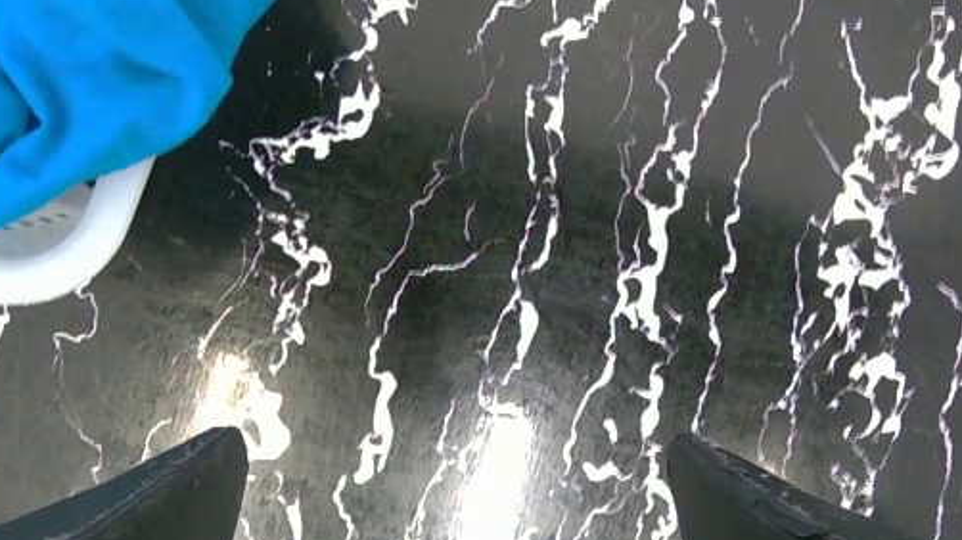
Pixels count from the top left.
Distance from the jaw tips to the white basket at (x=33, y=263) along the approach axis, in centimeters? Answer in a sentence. Counting only the direction the gripper points, the white basket at (x=33, y=263) is ahead of the jaw tips by 8.5 cm.
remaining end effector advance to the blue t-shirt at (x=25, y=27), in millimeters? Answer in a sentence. Along the gripper's pointing direction, the blue t-shirt at (x=25, y=27) lies ahead of the fingertips by 125 mm.
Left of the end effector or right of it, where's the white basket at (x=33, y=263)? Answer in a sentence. To line up with the white basket at (x=33, y=263), the gripper must shift left.
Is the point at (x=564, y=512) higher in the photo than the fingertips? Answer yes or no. No.
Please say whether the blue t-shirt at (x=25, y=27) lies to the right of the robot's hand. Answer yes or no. No
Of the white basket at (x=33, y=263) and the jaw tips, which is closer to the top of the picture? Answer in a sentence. The white basket at (x=33, y=263) is closer to the top edge than the jaw tips.
